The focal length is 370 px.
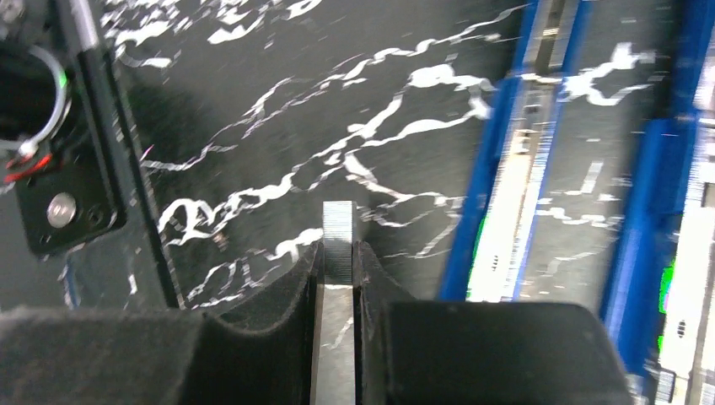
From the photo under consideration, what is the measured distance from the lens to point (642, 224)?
0.168m

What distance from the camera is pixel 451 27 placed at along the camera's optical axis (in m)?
0.200

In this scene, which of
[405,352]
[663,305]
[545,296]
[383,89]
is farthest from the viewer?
[383,89]

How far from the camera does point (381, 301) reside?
0.084m

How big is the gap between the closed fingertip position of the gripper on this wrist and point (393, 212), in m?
0.058

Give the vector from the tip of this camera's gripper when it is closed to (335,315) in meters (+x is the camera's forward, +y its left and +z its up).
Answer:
(0.051, 0.004, -0.042)

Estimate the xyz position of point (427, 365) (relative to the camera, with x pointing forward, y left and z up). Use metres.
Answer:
(0.031, -0.006, -0.014)

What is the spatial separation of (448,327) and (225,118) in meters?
0.220

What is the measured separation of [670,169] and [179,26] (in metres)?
0.283

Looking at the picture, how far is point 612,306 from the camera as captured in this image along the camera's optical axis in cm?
16.8

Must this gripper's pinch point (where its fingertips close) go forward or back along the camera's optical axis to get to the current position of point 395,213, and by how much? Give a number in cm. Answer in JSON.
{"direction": "forward", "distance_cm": 4.9}

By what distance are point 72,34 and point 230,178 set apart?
0.161 m

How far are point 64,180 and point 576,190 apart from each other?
30.9 cm

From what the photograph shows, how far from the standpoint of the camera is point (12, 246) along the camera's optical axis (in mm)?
250

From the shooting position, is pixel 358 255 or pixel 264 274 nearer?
pixel 358 255

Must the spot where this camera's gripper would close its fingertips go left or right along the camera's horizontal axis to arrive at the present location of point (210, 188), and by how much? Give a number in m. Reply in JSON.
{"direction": "left", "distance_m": 0.082}

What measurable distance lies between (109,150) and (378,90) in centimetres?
18.1

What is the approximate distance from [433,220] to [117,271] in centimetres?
20.2

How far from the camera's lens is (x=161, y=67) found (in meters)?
0.235

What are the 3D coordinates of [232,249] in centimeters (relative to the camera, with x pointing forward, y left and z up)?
(21.5, 7.4, -2.5)

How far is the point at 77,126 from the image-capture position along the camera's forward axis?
0.238m

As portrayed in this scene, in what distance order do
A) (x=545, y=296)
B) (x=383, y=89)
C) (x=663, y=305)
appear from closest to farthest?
(x=663, y=305), (x=545, y=296), (x=383, y=89)

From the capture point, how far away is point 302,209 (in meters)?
0.209

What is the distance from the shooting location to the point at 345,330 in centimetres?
19.8

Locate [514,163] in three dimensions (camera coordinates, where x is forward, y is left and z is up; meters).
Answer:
(0.163, -0.070, 0.019)

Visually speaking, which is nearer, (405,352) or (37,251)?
(405,352)

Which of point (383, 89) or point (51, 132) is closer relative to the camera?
point (383, 89)
